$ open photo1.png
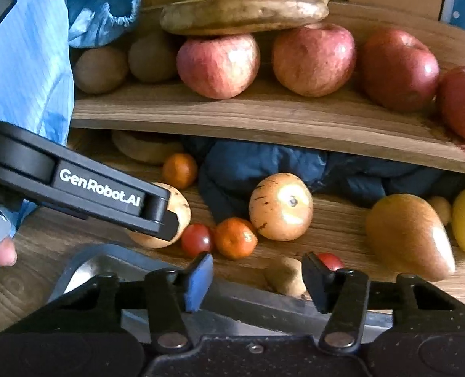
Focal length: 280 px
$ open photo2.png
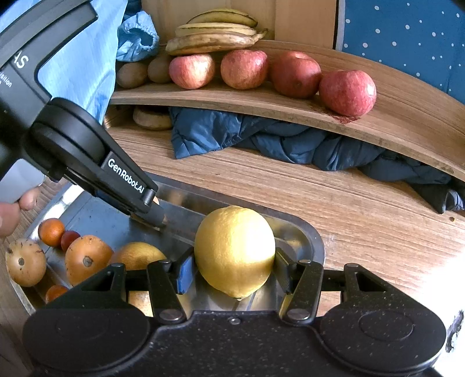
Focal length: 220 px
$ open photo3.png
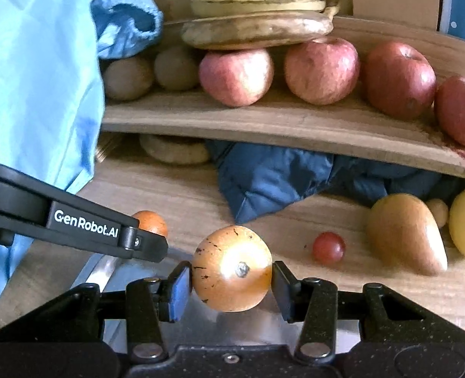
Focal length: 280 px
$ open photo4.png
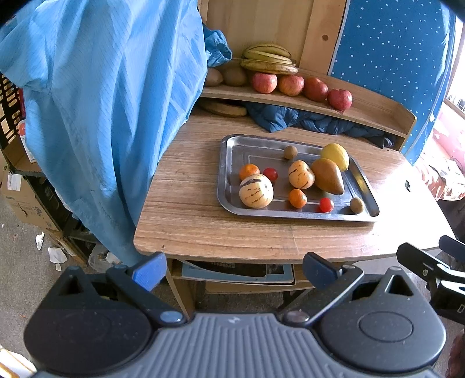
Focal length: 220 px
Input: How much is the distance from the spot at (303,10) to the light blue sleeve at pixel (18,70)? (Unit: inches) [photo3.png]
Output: 10.8 inches.
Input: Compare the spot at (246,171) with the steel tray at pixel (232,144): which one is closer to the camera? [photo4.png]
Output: The spot at (246,171).
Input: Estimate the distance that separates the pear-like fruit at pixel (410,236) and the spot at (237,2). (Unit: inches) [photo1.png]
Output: 7.3 inches.
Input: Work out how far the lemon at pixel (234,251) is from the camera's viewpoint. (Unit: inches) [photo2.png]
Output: 4.5 inches.
